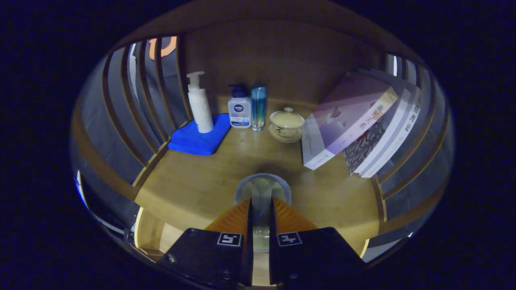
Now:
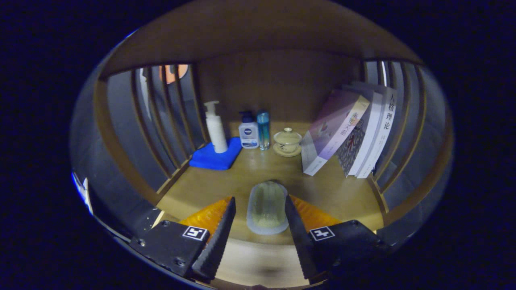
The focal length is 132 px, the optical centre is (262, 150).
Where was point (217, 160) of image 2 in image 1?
[200, 143]
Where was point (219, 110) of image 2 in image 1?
[203, 82]
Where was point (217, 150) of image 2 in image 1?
[200, 130]
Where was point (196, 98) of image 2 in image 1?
[180, 71]
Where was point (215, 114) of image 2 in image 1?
[199, 86]
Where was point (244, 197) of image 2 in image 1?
[231, 193]
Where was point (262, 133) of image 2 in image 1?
[256, 111]
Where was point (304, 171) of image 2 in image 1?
[305, 164]
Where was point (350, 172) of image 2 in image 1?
[356, 170]
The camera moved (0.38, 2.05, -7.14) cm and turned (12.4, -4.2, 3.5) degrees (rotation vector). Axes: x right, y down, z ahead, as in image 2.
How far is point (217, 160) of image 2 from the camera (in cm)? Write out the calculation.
Match in image 1: (200, 143)
Lens distortion: too large to triangulate
Depth ≈ 35.8 cm
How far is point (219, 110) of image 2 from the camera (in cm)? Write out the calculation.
Match in image 1: (203, 82)
Lens distortion: too large to triangulate
Depth ≈ 41.6 cm
